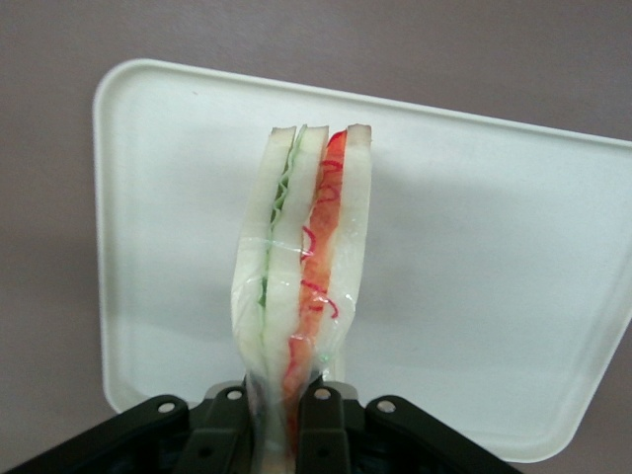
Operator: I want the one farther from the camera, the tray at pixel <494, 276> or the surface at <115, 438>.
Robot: tray at pixel <494, 276>
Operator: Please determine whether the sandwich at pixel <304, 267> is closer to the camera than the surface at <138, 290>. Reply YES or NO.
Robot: YES
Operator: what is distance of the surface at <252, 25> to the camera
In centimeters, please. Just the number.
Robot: 22.0
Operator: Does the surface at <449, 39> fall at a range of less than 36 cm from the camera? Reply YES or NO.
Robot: YES
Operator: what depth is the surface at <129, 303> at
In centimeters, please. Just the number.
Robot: 27.7
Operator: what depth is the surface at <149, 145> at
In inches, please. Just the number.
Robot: 9.5
